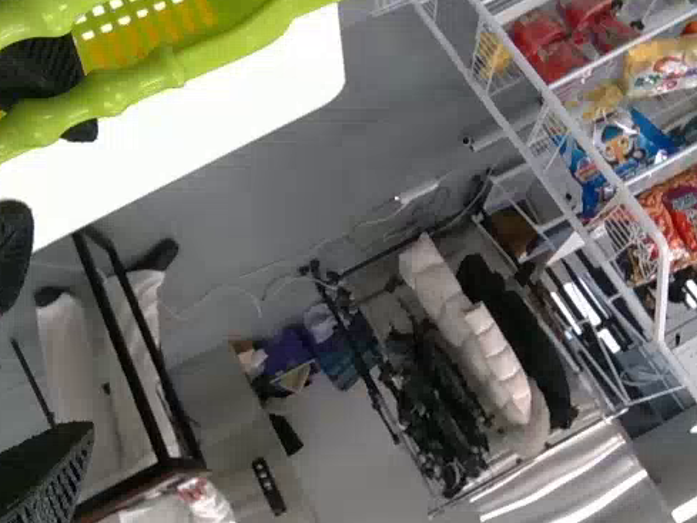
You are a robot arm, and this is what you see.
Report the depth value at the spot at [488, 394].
~320 centimetres.
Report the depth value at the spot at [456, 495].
~303 centimetres.
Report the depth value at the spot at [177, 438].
~208 centimetres.
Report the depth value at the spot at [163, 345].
~326 centimetres.
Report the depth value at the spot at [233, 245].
~266 centimetres.
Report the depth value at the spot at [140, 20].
~35 centimetres.
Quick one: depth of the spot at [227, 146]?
~80 centimetres.
